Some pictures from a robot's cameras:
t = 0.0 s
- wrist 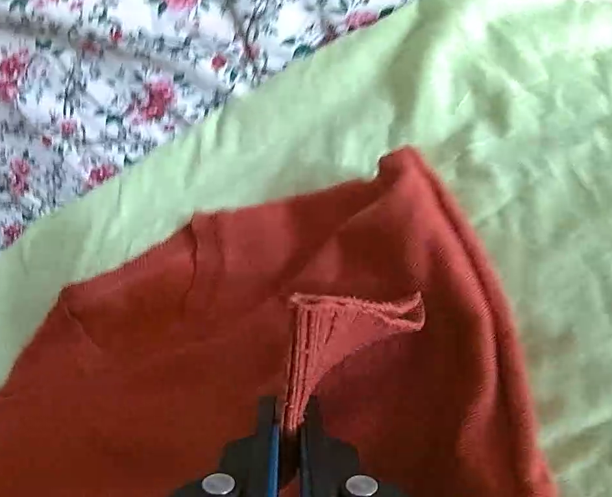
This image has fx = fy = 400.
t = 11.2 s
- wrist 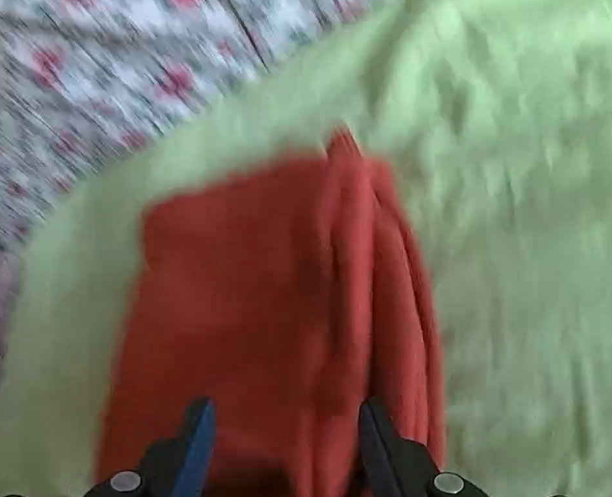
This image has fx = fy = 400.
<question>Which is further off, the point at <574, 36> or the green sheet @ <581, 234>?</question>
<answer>point at <574, 36></answer>
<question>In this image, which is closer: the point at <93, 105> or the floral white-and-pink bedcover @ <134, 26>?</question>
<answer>floral white-and-pink bedcover @ <134, 26></answer>
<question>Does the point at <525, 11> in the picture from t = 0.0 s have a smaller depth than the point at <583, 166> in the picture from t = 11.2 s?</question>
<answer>Nope</answer>
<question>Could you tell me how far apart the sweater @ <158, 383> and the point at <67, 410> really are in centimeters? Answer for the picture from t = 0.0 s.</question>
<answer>10.1</answer>
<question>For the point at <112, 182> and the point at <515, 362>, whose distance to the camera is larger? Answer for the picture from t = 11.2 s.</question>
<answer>point at <112, 182></answer>
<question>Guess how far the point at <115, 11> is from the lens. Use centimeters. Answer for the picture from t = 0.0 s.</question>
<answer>24.1</answer>
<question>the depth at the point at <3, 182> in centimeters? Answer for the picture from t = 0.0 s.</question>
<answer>33.5</answer>
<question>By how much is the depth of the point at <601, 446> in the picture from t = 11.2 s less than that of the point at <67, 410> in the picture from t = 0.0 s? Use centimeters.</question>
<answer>14.0</answer>
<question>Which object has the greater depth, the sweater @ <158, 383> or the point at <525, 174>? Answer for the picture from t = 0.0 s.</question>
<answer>sweater @ <158, 383></answer>
